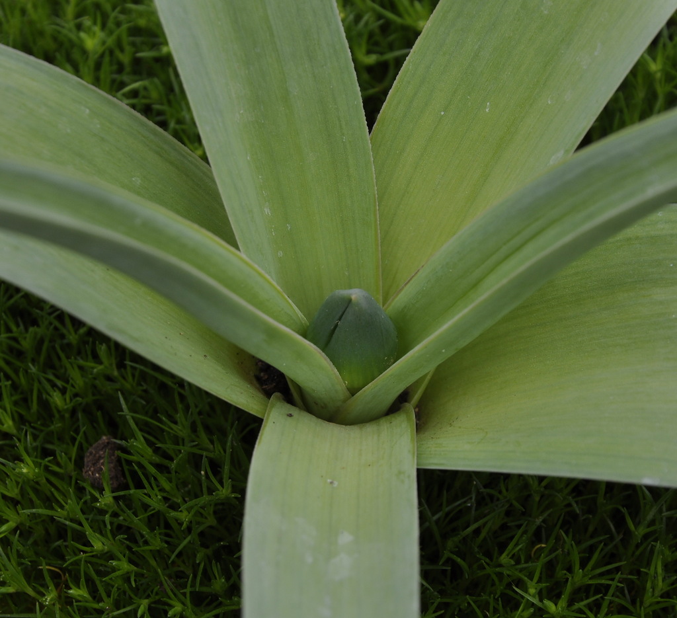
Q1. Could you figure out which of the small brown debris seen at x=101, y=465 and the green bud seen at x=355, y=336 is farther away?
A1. small brown debris

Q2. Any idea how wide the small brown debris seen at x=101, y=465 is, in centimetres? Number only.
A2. 1.2

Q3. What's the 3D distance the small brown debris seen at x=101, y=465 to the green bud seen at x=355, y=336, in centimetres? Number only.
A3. 11.3

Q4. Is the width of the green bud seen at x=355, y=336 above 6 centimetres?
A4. No.

